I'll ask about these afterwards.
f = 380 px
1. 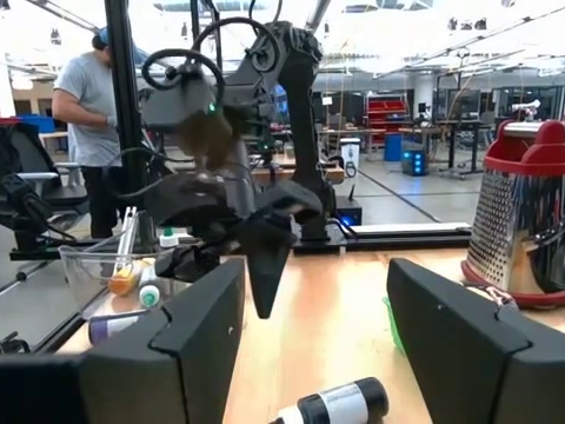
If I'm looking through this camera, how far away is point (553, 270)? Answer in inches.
Close to 20.5 inches.

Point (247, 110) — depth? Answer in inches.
Roughly 16.0 inches from the viewpoint.

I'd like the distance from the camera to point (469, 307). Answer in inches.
Point (469, 307) sits about 2.9 inches away.

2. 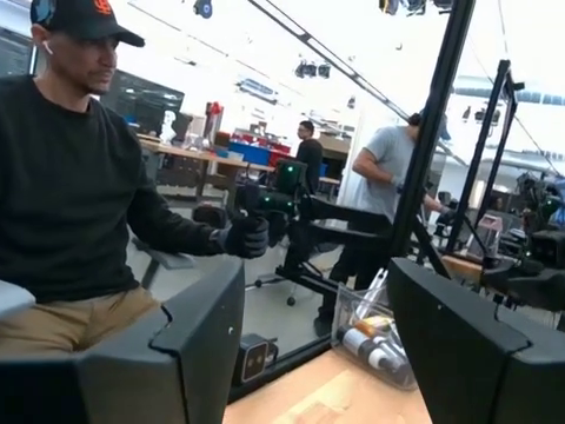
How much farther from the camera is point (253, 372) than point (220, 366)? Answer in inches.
That's about 15.0 inches.

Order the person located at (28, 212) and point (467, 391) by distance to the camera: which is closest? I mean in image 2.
The nearer one is point (467, 391).

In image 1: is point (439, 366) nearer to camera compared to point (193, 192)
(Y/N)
Y

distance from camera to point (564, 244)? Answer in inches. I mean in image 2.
Depth: 22.5 inches.

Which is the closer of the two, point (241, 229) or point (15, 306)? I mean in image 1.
Point (241, 229) sits closer.

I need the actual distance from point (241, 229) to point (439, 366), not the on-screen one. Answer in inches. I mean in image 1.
Looks like 11.5 inches.

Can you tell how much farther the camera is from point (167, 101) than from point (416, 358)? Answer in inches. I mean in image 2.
178.8 inches, approximately.

